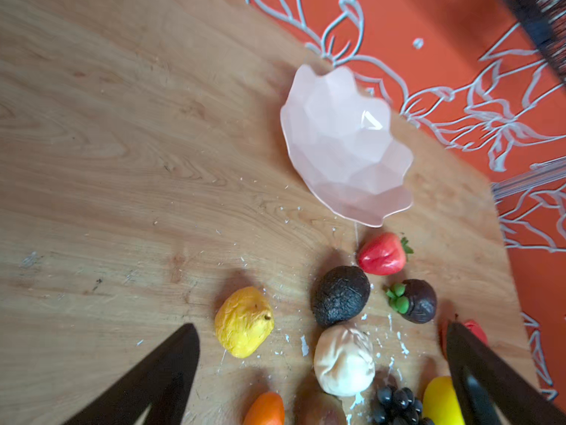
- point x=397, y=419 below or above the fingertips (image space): below
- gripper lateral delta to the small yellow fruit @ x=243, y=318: 6.8 cm left
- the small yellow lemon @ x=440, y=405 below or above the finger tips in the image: below
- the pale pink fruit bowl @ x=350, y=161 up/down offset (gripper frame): 6.6 cm down
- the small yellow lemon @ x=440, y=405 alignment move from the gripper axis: 16.7 cm right; 31.0 cm down
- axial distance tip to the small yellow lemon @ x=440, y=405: 12.2 cm
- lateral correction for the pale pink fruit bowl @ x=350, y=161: right
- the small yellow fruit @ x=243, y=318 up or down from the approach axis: down
